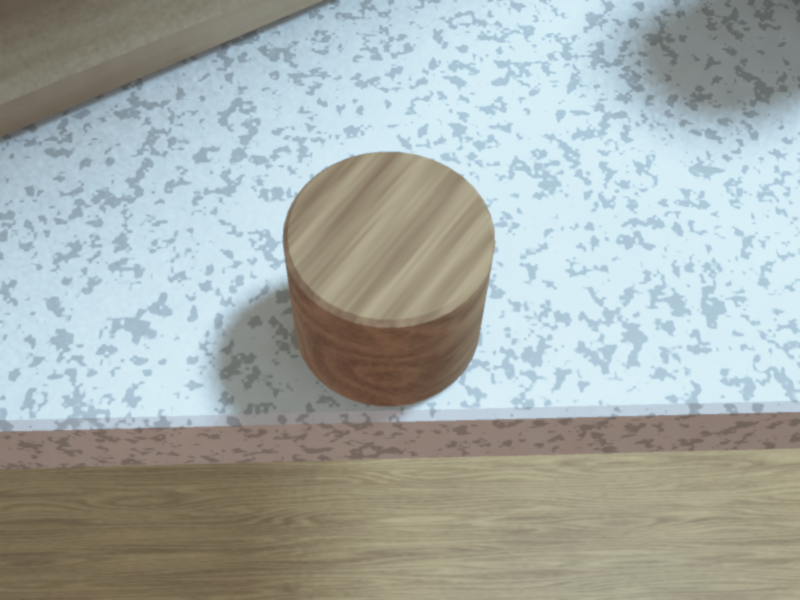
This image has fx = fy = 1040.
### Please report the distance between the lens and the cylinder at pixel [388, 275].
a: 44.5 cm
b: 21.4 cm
b

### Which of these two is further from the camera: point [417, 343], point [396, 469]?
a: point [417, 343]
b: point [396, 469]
b

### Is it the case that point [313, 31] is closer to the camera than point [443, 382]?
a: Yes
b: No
b

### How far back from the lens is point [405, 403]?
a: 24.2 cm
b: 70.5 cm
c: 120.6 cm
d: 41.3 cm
a

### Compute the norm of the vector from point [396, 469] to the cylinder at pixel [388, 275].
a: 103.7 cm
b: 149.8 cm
a

